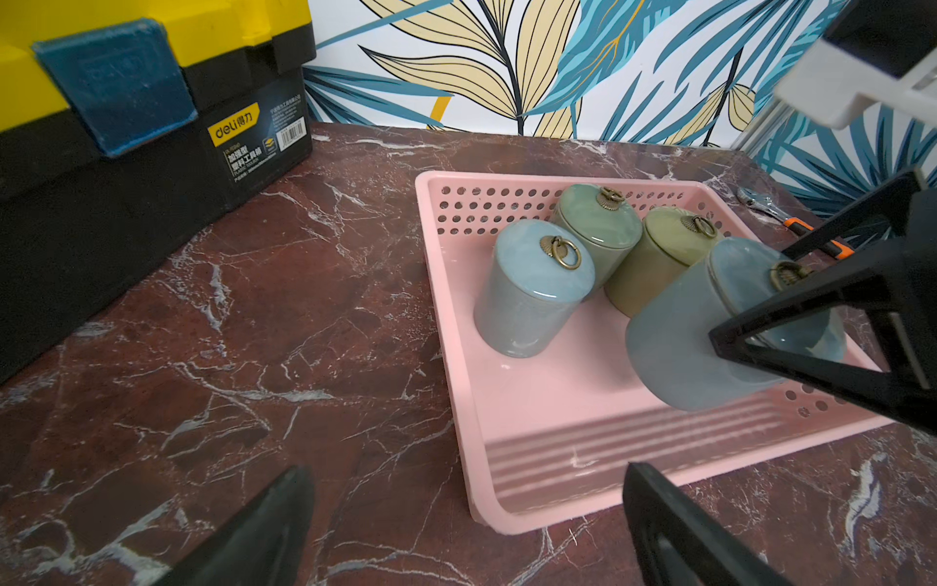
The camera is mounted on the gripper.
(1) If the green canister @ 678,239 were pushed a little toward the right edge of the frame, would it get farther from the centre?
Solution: yes
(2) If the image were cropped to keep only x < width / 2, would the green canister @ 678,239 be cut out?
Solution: yes
